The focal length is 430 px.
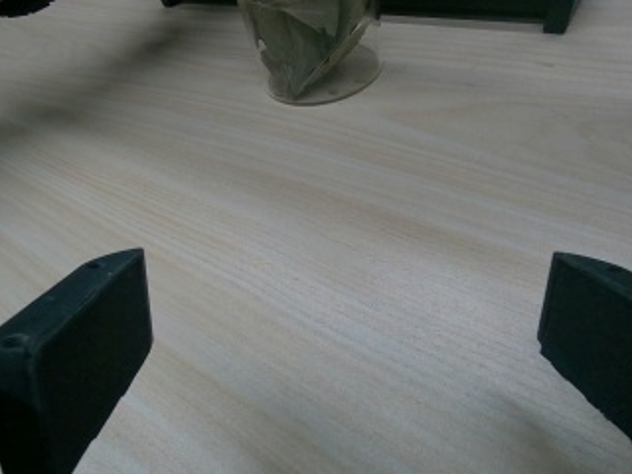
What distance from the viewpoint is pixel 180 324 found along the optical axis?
0.142 m

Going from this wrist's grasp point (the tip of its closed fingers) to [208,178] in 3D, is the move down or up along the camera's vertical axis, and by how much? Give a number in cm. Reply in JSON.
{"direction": "up", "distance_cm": 3.2}

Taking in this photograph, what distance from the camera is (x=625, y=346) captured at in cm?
7.0

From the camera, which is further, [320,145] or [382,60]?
[382,60]

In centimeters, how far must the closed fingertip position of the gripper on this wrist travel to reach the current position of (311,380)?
3.6

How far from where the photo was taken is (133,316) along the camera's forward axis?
0.078 metres

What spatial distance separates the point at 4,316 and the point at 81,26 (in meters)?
0.302

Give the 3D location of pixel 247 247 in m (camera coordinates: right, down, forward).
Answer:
(-0.025, 0.004, 0.159)

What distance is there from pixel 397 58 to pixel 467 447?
0.627 feet

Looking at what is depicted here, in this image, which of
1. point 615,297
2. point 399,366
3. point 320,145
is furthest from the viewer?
point 320,145

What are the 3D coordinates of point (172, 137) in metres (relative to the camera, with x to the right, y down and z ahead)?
(-0.073, -0.051, 0.218)

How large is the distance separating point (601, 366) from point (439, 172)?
4.03 inches

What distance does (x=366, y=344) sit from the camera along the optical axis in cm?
12.5

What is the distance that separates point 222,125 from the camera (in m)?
0.216

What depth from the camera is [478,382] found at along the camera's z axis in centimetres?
11.3

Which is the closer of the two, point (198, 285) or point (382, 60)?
point (198, 285)

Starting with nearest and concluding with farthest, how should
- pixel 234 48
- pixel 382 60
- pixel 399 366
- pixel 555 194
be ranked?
pixel 399 366, pixel 555 194, pixel 382 60, pixel 234 48

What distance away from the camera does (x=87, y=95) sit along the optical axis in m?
0.270

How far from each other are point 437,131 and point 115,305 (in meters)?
0.151

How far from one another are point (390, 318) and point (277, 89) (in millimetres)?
140

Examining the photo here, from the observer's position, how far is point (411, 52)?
0.229 metres

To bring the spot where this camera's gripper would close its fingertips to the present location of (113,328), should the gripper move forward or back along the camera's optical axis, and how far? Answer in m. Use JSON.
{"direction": "back", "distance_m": 0.042}

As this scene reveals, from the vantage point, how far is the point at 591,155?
0.519ft

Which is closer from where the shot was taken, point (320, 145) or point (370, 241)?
point (370, 241)

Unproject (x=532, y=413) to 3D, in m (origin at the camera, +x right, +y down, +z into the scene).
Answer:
(0.053, 0.044, 0.106)

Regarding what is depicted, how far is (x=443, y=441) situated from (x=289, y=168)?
11.9cm

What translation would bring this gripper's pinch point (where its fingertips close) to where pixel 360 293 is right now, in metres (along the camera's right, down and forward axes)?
(0.008, 0.012, 0.025)
